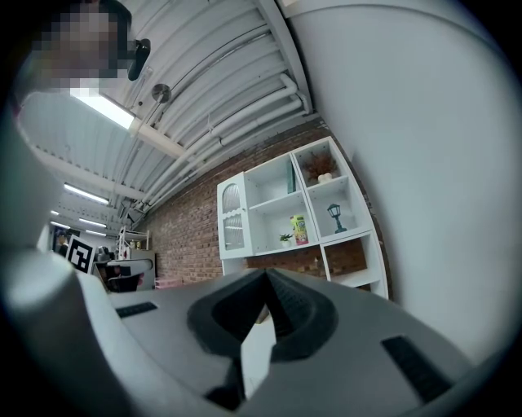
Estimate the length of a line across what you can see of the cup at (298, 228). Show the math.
Real span ≈ 17.2 cm
Edges: (296, 215), (302, 244)
Span in the image = √((302 − 296)² + (244 − 215)²) = 30 px
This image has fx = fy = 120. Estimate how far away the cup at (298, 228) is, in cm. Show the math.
Distance = focal length × real span / span in the image = 120 × 17.2 / 30 = 68.8 cm
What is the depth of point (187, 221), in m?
1.74
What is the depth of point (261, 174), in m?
1.03
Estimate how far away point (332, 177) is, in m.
0.76
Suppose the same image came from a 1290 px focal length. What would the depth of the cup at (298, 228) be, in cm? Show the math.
Distance = focal length × real span / span in the image = 1290 × 17.2 / 30 = 739.6 cm
